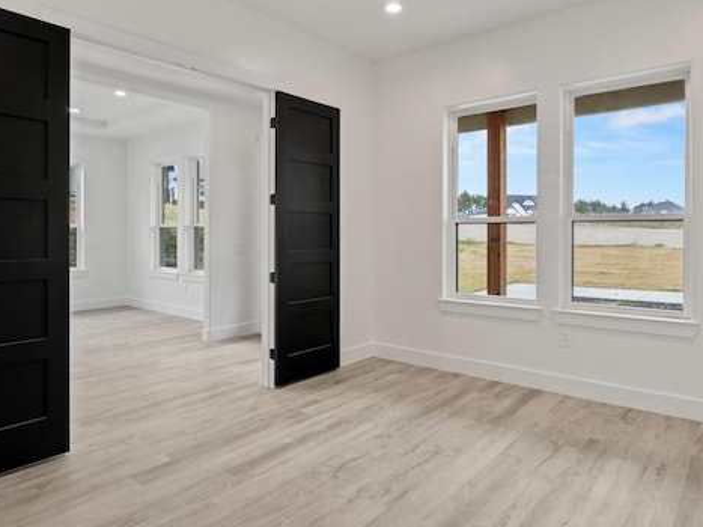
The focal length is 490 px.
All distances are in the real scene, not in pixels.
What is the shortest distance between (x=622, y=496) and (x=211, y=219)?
504 cm

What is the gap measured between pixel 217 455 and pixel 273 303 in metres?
1.42

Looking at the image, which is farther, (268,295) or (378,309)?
(378,309)

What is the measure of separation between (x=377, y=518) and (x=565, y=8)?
3714 mm

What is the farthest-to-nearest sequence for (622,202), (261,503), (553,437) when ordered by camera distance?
(622,202) > (553,437) > (261,503)

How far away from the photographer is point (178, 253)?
7674 millimetres

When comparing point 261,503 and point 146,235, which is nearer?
point 261,503

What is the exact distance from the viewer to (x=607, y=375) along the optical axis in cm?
359

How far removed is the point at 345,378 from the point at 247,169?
10.9ft

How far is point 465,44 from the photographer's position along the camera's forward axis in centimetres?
423

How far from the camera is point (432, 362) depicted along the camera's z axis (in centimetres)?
459

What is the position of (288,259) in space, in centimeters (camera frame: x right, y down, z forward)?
(-51, -3, 410)

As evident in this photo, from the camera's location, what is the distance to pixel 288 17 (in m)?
3.92

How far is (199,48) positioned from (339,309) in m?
2.44

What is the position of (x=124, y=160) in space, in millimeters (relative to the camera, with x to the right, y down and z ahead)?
(-3919, -1795, 8715)

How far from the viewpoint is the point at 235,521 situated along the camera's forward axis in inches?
87.0

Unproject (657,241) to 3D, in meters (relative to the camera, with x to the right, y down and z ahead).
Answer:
(2.21, -0.16, 3.45)

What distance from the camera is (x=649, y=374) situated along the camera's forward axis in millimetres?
3395

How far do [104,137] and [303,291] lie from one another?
6.06 meters

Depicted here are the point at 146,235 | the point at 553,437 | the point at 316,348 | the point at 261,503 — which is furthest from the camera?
the point at 146,235

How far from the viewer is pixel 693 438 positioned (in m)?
2.94

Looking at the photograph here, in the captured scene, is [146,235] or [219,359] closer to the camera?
[219,359]

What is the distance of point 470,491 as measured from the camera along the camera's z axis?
241cm
